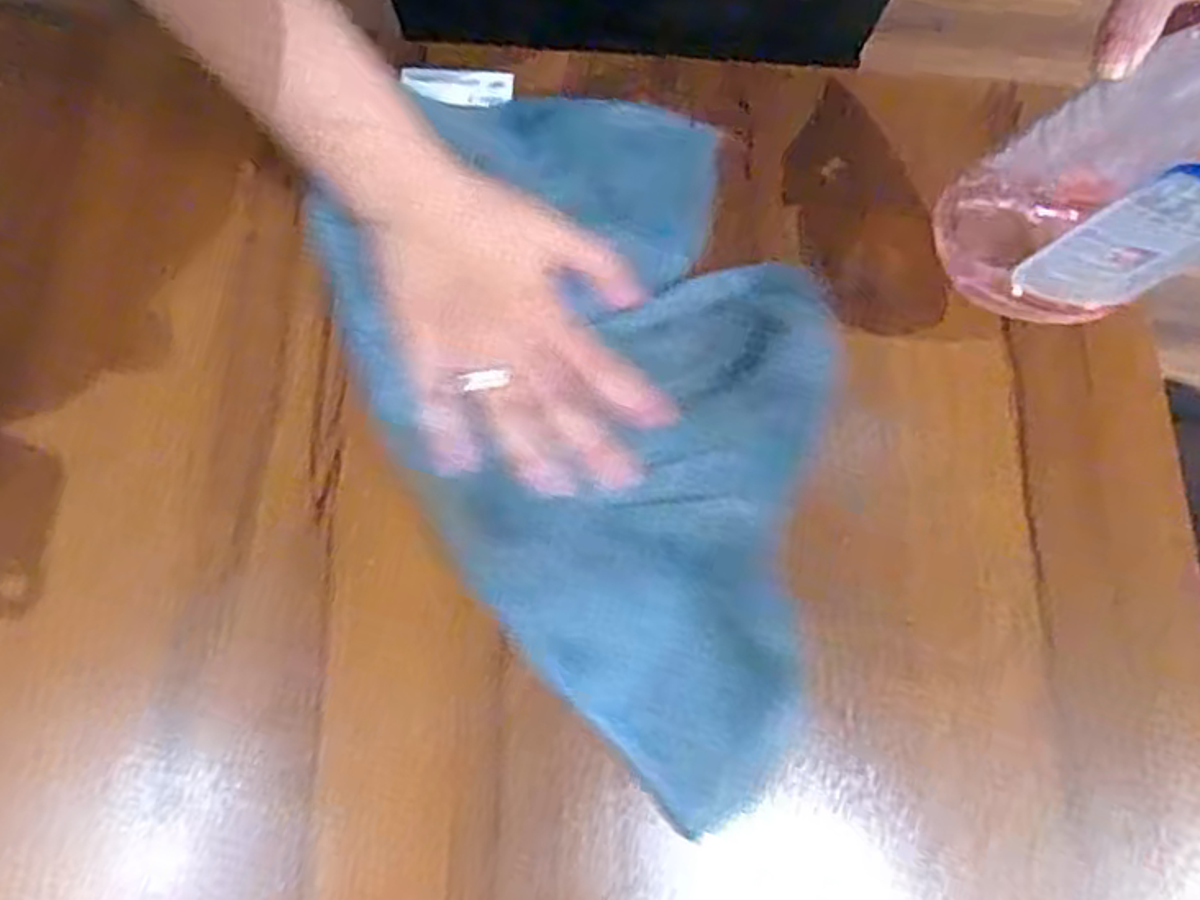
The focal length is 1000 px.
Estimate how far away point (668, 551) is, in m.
0.469
